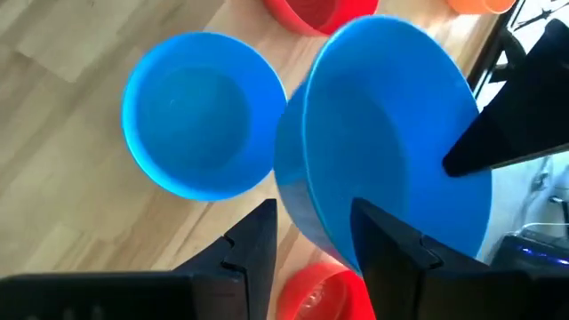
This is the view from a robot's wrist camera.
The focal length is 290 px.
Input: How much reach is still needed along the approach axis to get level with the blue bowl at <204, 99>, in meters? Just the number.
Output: 0.151
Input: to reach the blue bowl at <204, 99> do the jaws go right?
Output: Nope
